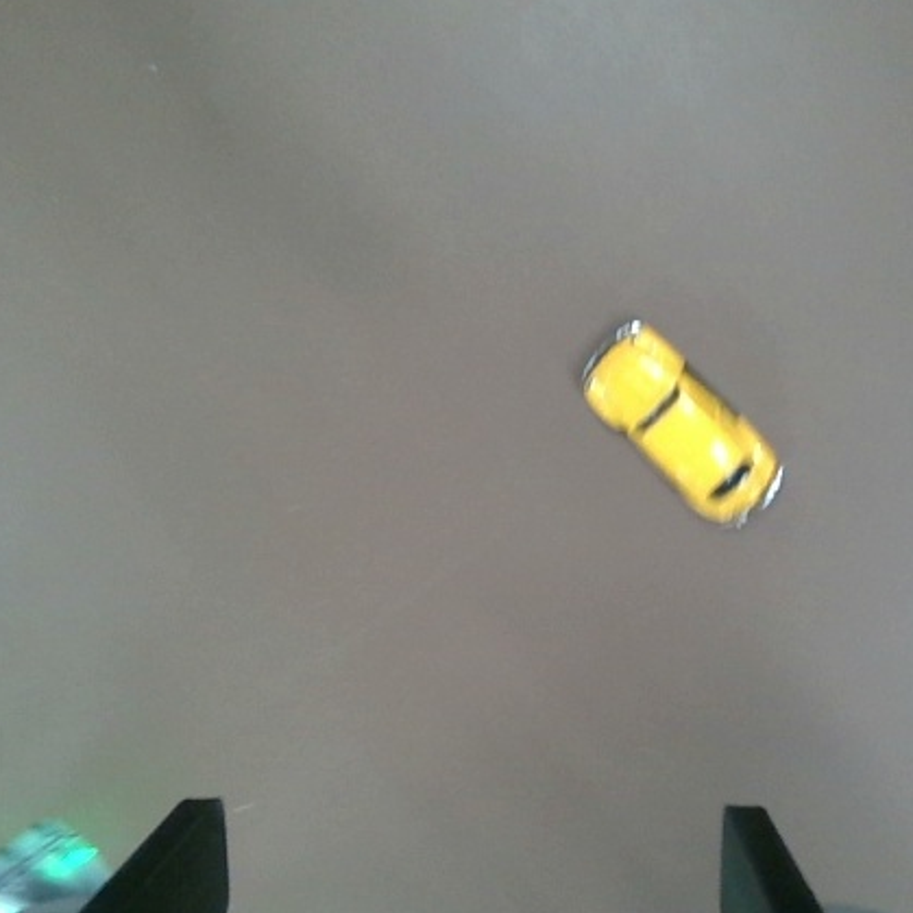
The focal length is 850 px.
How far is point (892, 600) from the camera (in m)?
0.437
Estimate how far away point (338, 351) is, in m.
0.454
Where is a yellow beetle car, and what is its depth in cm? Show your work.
Position in the image: (646, 393)
Edge pixels: (602, 348), (761, 506)
Apparent size = sqrt((761 - 602)**2 + (506 - 348)**2) = 224 px
Actual size ~ 11.3 cm
Depth = focal length * actual size / apparent size = 850 * 11.3 / 224 = 42.9 cm
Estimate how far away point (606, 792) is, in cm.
48.5
